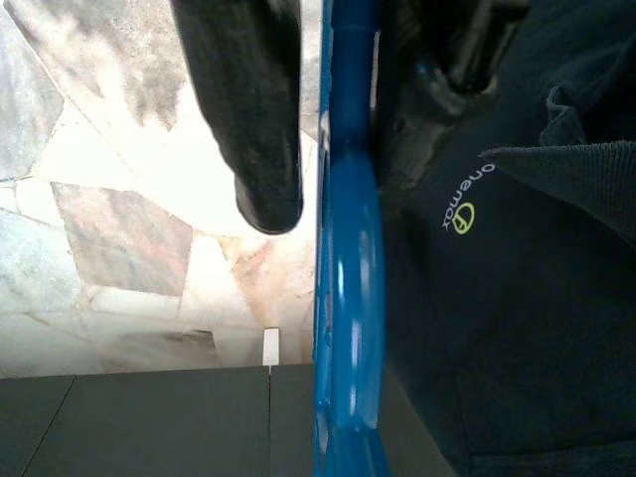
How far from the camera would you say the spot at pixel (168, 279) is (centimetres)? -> That's 82.6 centimetres.
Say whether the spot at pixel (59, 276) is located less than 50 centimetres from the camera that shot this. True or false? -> false
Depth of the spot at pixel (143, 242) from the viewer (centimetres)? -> The spot at pixel (143, 242) sits about 78.4 centimetres away.
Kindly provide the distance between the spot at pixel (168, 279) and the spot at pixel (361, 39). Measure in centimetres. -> Looks like 82.7 centimetres.
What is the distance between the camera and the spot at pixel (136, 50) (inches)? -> Somewhere near 24.4 inches.
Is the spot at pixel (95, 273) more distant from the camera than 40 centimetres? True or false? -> true
